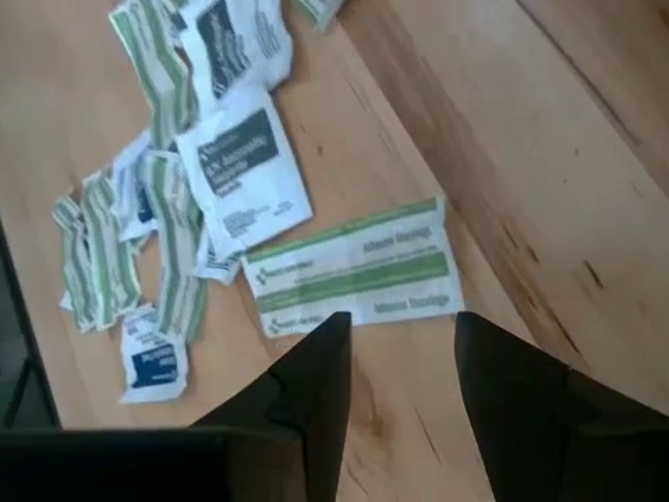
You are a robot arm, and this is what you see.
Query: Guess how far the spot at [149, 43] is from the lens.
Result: about 0.227m
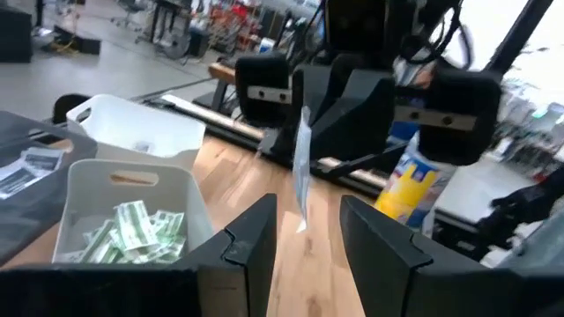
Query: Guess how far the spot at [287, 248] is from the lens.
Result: about 0.450m
